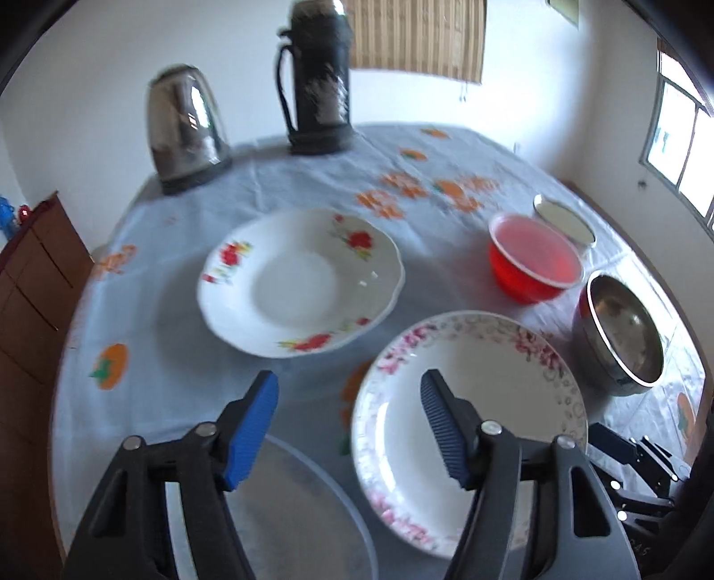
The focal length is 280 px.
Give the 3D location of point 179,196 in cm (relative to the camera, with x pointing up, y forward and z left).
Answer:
(19.6, 39.7, 30.7)

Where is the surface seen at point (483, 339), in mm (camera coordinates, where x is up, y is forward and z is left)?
(-27, 197, -106)

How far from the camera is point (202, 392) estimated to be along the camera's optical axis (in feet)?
0.61

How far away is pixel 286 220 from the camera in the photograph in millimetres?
278

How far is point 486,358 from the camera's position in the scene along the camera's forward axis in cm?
19.3

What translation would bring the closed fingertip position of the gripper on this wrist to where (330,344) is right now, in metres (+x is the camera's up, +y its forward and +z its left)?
(0.008, 0.052, 0.012)

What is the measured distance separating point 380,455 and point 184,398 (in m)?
0.16

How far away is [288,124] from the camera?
438mm

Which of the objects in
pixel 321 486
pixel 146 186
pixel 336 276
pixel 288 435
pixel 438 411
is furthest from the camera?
pixel 146 186

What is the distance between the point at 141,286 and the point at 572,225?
58.5 cm

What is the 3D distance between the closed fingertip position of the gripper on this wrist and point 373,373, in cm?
4.0

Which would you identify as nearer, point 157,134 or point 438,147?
point 157,134

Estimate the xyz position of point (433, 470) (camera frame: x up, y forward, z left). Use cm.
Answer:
(-10.8, 14.9, -5.5)

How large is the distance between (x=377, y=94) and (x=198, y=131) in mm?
1580

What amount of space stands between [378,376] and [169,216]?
0.41m

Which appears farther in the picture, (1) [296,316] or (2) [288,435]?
(1) [296,316]

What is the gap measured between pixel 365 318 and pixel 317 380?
0.190 feet

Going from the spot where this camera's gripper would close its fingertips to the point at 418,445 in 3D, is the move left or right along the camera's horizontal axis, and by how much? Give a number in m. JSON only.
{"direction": "right", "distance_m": 0.046}

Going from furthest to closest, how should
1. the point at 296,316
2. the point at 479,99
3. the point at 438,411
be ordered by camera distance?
1. the point at 479,99
2. the point at 296,316
3. the point at 438,411

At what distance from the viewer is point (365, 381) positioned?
0.16 metres

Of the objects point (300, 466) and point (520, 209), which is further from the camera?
point (520, 209)

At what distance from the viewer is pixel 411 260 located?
0.28 m

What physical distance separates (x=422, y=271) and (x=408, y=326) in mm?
69

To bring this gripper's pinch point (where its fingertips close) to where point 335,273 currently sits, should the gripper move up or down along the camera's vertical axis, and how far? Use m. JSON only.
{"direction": "up", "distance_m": 0.065}

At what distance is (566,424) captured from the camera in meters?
0.14

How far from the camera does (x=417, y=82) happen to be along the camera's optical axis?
1.37 m

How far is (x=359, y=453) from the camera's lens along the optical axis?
0.14 m
